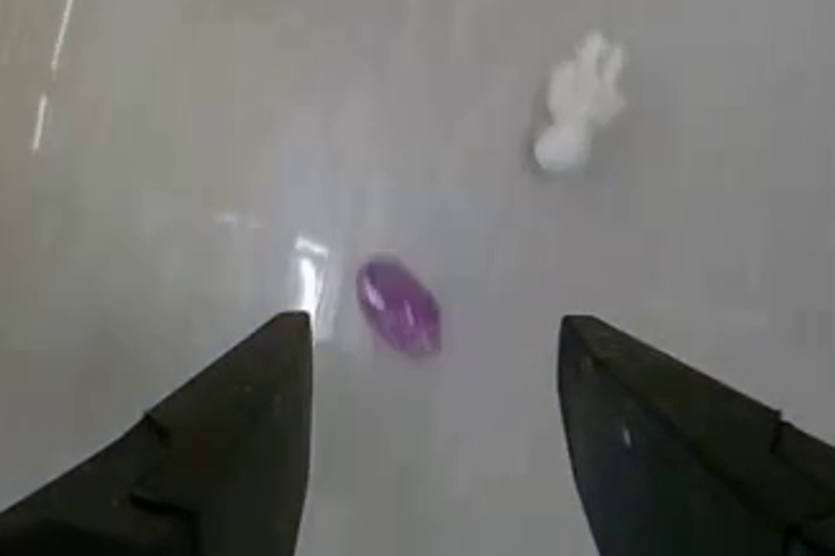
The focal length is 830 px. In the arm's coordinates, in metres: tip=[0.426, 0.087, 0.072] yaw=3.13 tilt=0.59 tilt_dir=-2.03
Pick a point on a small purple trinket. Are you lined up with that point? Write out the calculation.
Small purple trinket: at (398, 303)
Where the gripper would land: (314, 352)
Error right in the picture ~ 0.019 m
Error up in the picture ~ 0.010 m
Picture right, in the arm's axes = (cos(yaw), sin(yaw)) = (cos(3.13), sin(3.13)) = (-1.000, 0.012)
Picture up, in the arm's axes = (-sin(yaw), cos(yaw)) = (-0.012, -1.000)
Move = error right * picture right + error up * picture up = 0.019 * (-1.000, 0.012) + 0.010 * (-0.012, -1.000) = (-0.019, -0.010) m
New position = tip + move = (0.426, 0.087) + (-0.019, -0.010) = (0.407, 0.077) m
Distance to move = sqrt((-0.019)**2 + (-0.010)**2) = 0.021 m
Lined up (within 0.02 m)? 0.021 >= 0.02, so no
